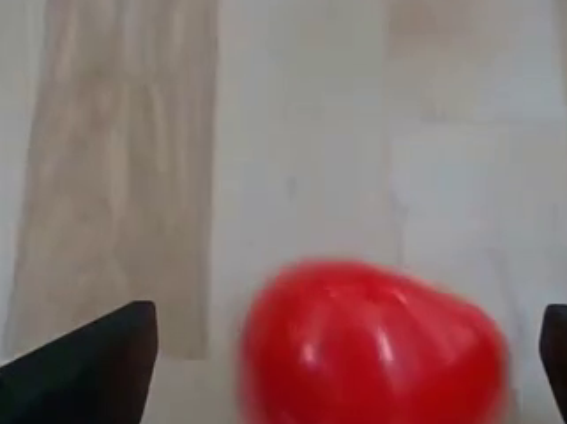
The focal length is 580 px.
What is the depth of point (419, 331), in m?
0.114
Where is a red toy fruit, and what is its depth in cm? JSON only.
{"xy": [371, 394], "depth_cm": 10.8}
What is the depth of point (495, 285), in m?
0.132
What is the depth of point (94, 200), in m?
0.139
